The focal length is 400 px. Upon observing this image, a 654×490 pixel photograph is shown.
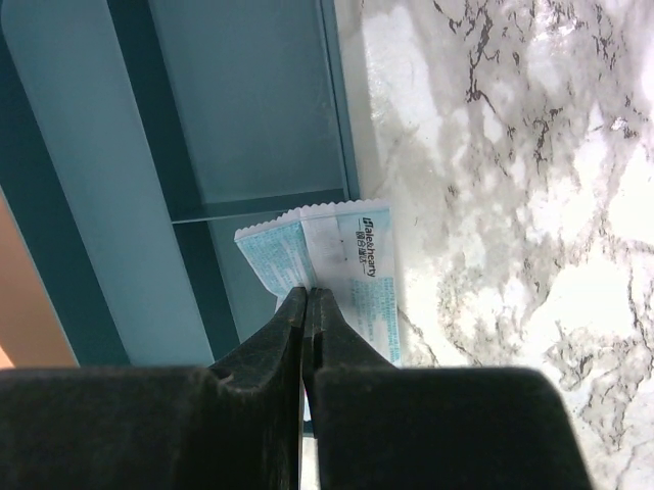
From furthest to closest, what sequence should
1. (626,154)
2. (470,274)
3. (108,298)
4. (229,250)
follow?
(108,298) → (229,250) → (470,274) → (626,154)

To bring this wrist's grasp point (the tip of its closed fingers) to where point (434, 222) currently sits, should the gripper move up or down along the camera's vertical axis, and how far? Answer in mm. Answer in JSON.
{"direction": "up", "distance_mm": 28}

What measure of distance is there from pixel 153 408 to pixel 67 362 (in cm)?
22.8

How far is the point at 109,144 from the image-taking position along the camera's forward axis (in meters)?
0.183

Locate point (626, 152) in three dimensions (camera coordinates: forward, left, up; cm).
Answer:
(14.0, -10.5, 3.3)

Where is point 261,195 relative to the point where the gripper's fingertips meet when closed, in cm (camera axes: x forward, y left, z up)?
(2.7, 2.3, 4.1)

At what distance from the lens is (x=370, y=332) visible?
161 mm

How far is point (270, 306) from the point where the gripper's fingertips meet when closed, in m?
0.053

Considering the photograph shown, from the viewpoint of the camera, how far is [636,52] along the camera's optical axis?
5.11 inches

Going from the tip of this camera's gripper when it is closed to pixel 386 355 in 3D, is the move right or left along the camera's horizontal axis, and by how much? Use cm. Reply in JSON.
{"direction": "right", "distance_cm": 3.1}

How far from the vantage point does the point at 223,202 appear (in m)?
0.181

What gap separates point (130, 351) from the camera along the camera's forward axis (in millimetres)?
227

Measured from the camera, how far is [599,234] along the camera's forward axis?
0.500 feet

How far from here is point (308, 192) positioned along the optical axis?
0.170 metres

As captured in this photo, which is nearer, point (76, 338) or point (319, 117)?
point (319, 117)

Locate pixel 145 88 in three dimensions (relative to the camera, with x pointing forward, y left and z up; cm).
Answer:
(15.5, 7.1, 6.2)

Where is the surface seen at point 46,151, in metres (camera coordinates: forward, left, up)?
(0.190, 0.135, 0.045)

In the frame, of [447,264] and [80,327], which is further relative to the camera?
[80,327]

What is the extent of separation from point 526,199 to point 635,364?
0.288 feet

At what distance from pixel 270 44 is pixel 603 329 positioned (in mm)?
177

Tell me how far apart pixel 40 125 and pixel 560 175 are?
226mm

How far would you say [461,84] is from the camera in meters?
0.144

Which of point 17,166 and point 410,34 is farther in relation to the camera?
point 17,166

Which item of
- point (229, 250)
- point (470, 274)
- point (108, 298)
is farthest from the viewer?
point (108, 298)

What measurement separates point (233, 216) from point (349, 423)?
14.5 centimetres

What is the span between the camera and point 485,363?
183 millimetres

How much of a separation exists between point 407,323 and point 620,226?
92 millimetres
